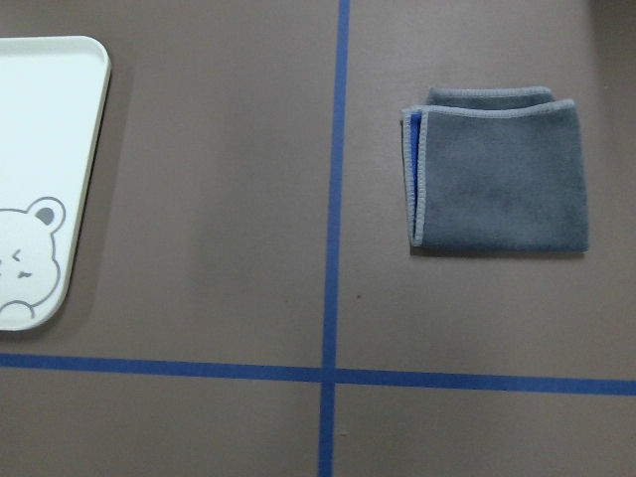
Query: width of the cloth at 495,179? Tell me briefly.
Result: The real-world width of the cloth at 495,179 is close to 5.1 in.
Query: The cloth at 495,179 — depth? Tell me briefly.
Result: The z-distance from the camera to the cloth at 495,179 is 13.6 in.
